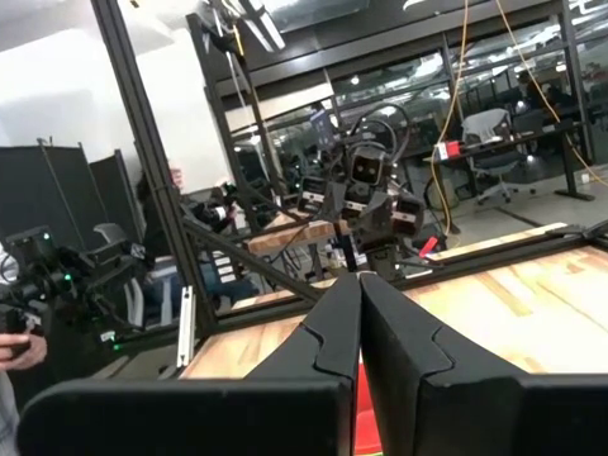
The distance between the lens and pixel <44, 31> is three hundred forty-four centimetres.
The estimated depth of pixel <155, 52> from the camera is three hundred fifty-three centimetres.
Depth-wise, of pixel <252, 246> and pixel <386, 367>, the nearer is pixel <386, 367>.
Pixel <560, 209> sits three hundred forty centimetres from the camera.
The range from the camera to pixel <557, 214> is three hundred twenty-six centimetres.
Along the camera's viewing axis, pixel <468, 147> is three hundred forty-nine centimetres out.
